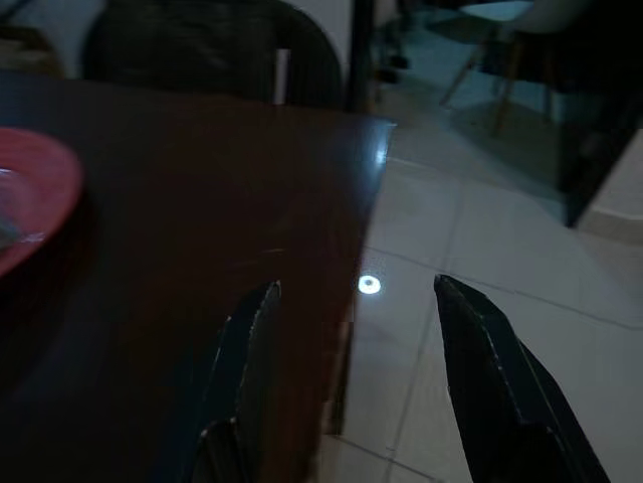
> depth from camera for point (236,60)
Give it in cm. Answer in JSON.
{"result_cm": 56.2}
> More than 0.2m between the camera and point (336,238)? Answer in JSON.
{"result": true}
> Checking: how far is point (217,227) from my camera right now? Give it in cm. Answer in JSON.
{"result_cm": 28.6}
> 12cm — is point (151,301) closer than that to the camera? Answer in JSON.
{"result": false}
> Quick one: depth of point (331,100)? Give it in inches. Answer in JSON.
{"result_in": 23.8}
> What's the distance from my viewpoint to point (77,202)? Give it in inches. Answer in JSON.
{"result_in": 11.5}
